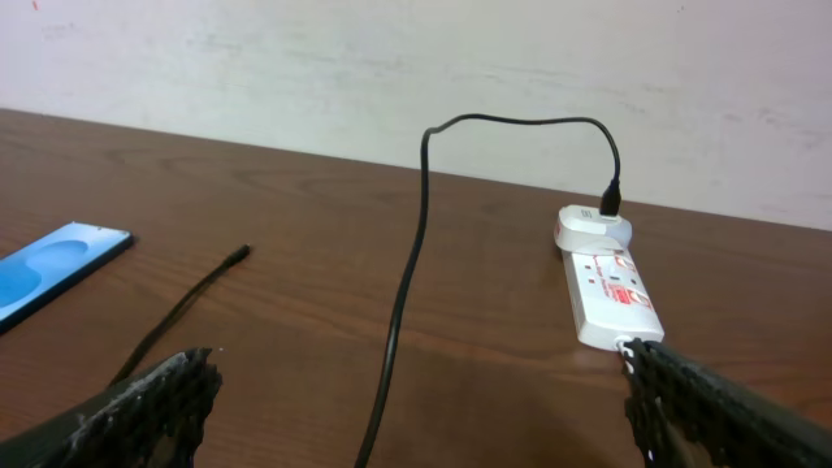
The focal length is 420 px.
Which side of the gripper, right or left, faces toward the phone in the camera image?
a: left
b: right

a

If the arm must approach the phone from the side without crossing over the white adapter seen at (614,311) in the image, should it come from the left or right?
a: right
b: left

b

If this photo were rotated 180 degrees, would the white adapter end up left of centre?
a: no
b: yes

b

